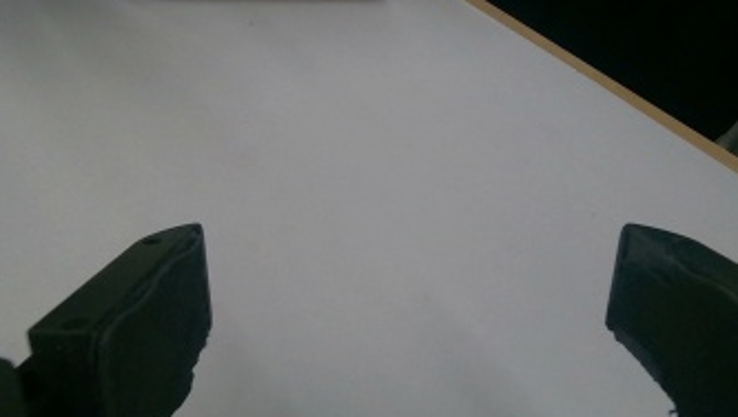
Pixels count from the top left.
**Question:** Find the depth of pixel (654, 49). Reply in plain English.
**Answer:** In this image, the depth of pixel (654, 49) is roughly 147.1 cm.

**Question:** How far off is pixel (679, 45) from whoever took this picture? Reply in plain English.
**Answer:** In this image, the depth of pixel (679, 45) is roughly 143.0 cm.

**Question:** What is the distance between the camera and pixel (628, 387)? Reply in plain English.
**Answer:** The distance between the camera and pixel (628, 387) comes out to 18.5 cm.

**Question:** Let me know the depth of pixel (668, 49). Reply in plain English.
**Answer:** Relative to the camera, pixel (668, 49) sits at a depth of 145.4 cm.

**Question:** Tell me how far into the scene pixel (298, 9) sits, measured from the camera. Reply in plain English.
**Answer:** Seen from the camera, pixel (298, 9) lies at a depth of 35.8 cm.

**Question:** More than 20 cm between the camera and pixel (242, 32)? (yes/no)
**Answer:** Yes

